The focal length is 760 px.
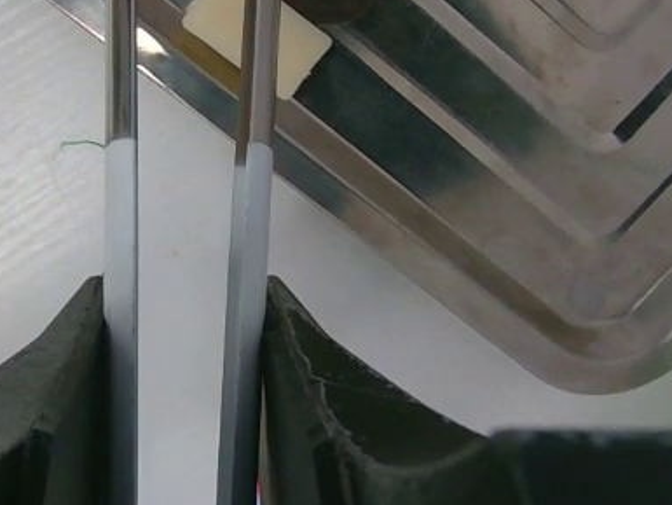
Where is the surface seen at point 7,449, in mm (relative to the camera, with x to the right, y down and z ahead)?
(-28, 17, 61)

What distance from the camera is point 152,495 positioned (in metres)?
0.260

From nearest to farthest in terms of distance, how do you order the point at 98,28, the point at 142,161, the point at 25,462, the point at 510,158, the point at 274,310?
the point at 25,462 < the point at 274,310 < the point at 98,28 < the point at 142,161 < the point at 510,158

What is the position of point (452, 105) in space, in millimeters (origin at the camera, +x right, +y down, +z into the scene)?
(34, -44, 233)

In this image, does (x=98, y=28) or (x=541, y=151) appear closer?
(x=98, y=28)

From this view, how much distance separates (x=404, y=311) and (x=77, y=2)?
14.0 cm

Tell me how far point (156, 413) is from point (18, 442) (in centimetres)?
18.9

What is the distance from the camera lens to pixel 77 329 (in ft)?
0.349

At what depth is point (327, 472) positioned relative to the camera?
2.51 inches

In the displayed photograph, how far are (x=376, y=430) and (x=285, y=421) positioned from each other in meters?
0.011

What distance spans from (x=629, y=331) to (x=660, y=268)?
0.023 m

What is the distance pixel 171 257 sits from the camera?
9.15 inches

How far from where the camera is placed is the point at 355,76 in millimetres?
224

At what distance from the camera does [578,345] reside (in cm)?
26.3

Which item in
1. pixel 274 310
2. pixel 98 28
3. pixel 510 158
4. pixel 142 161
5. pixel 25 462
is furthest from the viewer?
pixel 510 158

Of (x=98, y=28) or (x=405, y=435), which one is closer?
(x=405, y=435)

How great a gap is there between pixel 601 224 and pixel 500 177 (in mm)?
38

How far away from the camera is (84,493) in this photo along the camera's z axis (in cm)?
8.5

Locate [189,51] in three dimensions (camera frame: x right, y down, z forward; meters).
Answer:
(-0.041, -0.056, 0.206)

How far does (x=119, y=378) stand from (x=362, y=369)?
4.3 centimetres

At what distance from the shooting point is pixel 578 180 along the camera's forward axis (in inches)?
9.83

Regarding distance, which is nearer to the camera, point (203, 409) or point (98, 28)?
point (98, 28)

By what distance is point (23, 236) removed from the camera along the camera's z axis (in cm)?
22.0
